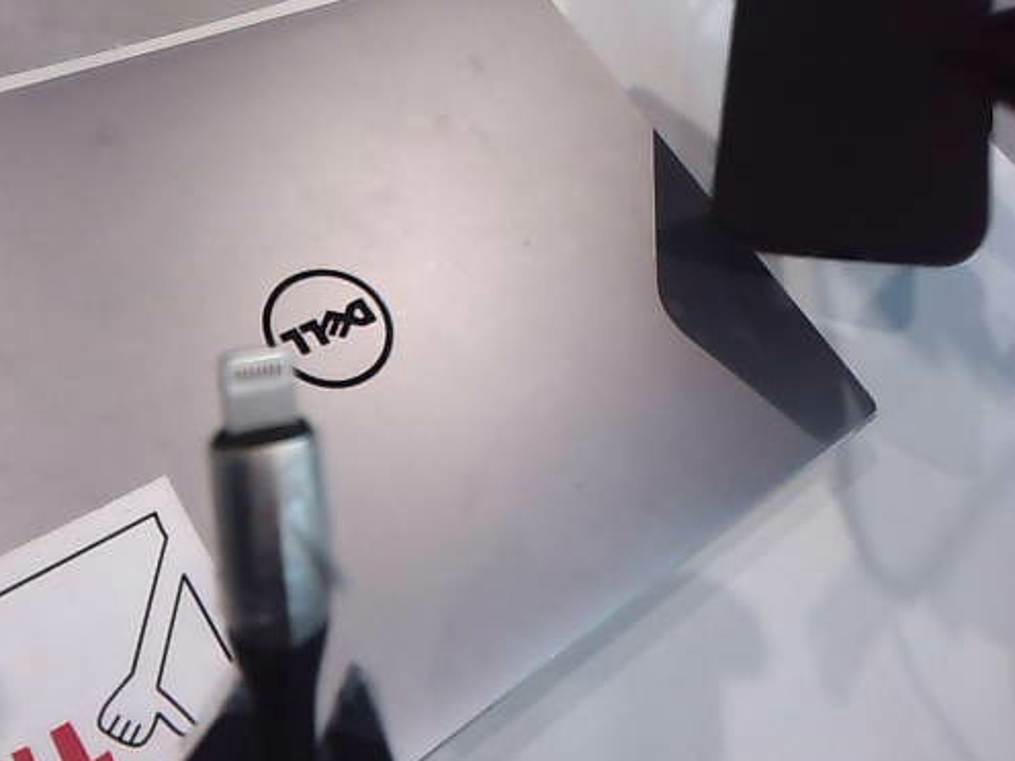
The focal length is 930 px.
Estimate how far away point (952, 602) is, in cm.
32.0
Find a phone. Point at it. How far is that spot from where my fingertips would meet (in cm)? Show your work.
Where the fingertips would meet: at (301, 702), depth ~ 9.5 cm
Phone: at (858, 117), depth ~ 30.2 cm
Forward = object depth - fingertip depth = 30.2 - 9.5 = 20.7 cm
Right of the fingertips ~ 16.0 cm
Down from the fingertips ~ -10.7 cm
Distance = sqrt(forward**2 + right**2 + down**2) = sqrt(20.7**2 + 16.0**2 + (-10.7)**2) = 28.3 cm
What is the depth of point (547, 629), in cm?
25.7
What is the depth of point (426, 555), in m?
0.257
